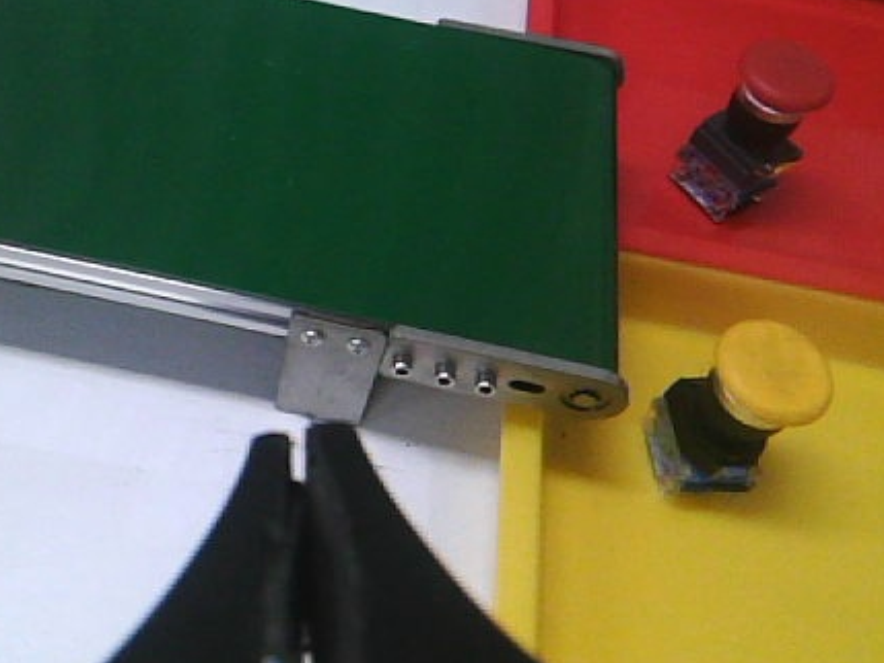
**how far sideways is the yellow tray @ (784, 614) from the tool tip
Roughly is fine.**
right: 17 cm

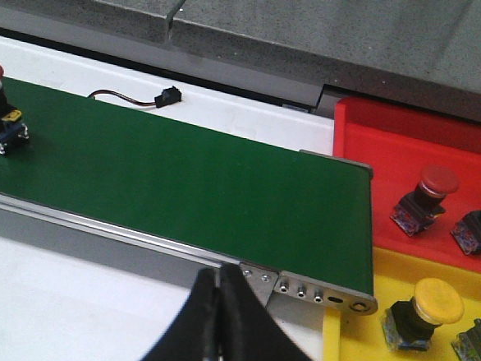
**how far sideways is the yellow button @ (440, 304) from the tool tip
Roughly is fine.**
right: 17 cm

